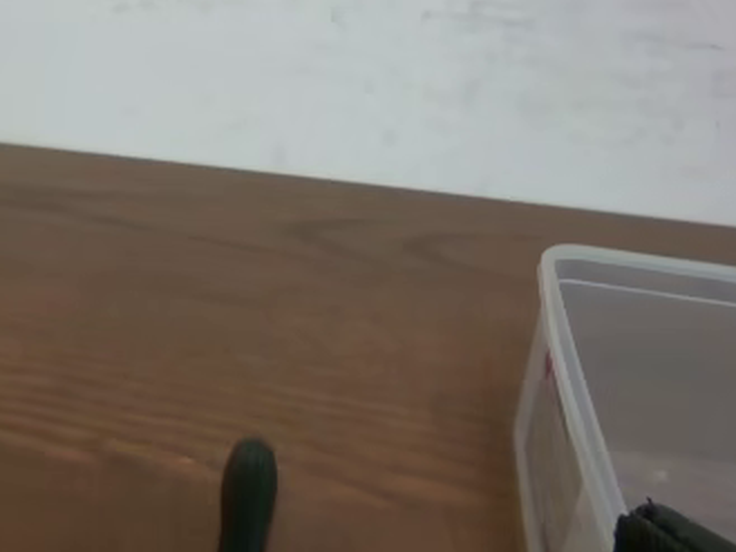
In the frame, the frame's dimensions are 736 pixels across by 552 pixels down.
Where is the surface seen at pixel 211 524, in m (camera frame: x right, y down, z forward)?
(-0.066, 0.104, 0.297)

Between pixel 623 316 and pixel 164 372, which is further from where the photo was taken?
pixel 164 372

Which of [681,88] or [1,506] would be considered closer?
[1,506]

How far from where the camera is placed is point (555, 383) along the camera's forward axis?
0.260 m

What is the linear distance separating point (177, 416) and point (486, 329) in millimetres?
199

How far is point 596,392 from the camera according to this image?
1.184 ft

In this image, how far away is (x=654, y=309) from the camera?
12.79 inches

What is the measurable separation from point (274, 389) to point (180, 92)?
30.8 centimetres

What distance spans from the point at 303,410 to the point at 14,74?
1.344 ft

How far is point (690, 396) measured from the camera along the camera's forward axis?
1.177 ft

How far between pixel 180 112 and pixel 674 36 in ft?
1.234

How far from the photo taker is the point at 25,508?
287mm

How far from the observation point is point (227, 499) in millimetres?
304

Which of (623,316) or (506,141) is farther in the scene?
(506,141)

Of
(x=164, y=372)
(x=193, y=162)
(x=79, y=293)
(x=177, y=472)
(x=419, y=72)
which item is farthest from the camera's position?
(x=193, y=162)

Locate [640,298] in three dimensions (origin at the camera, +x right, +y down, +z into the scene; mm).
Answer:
(112, 10, 323)

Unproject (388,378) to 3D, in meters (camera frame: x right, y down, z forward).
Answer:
(0.009, 0.056, 0.399)

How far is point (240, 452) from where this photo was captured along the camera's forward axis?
330 mm

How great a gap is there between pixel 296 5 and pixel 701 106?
0.313m

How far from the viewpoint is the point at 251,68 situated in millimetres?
567

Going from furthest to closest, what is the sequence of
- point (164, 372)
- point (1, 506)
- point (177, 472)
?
point (164, 372)
point (177, 472)
point (1, 506)

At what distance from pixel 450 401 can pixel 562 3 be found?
0.315 metres

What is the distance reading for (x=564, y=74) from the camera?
570 millimetres
